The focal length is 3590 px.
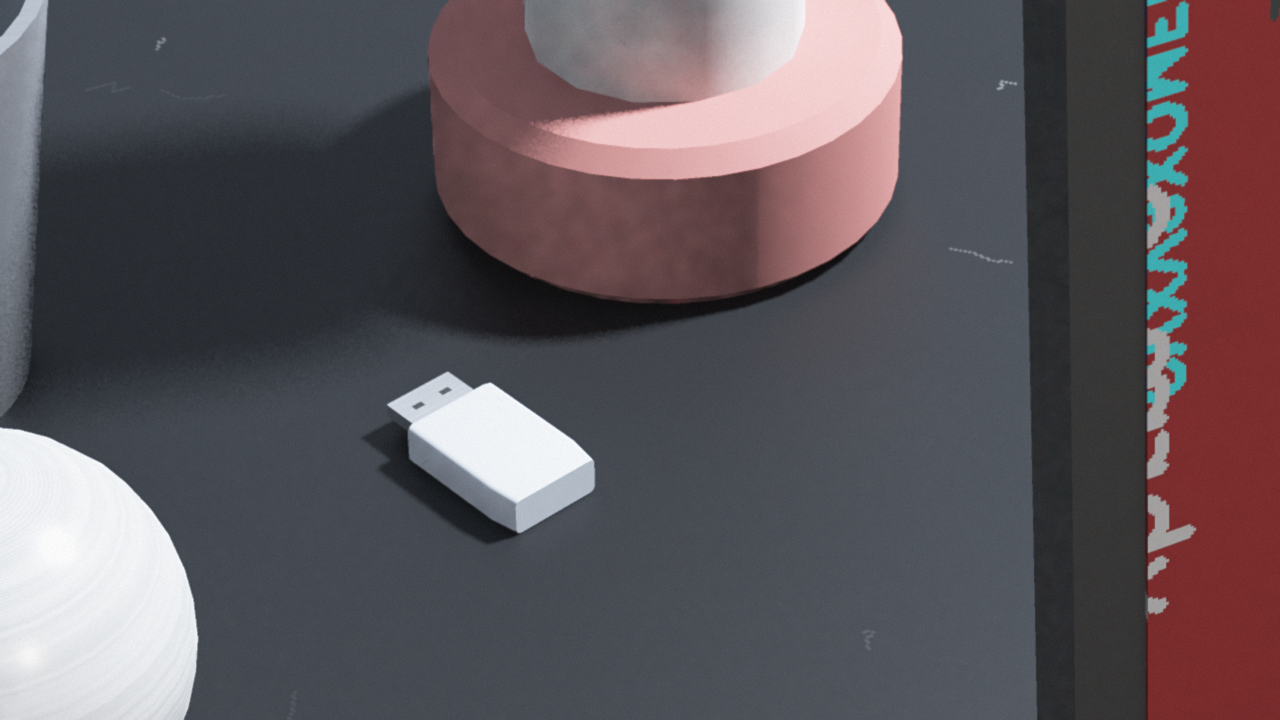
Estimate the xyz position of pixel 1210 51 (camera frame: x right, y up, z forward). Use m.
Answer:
(0.057, 0.031, 0.356)

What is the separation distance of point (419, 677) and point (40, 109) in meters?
0.121

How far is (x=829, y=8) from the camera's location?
68.7cm

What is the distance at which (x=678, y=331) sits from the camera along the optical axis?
66.4cm

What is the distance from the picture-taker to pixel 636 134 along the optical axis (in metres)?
0.653

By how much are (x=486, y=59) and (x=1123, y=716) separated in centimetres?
30.8

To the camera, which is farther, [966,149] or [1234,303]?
[966,149]

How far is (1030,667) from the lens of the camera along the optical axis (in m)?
0.590

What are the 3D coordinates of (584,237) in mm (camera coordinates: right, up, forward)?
(-10, 23, 660)

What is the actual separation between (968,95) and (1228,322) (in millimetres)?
355

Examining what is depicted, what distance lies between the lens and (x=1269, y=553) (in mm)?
391

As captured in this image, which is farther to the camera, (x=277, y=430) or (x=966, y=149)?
(x=966, y=149)

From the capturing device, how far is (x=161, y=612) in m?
0.535

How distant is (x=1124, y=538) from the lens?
15.00 inches

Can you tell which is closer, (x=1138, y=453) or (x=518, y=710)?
(x=1138, y=453)

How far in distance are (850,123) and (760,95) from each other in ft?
0.057

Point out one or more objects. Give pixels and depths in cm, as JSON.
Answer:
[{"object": "plug", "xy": [492, 451], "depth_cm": 62.4}]

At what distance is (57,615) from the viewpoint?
0.520 m
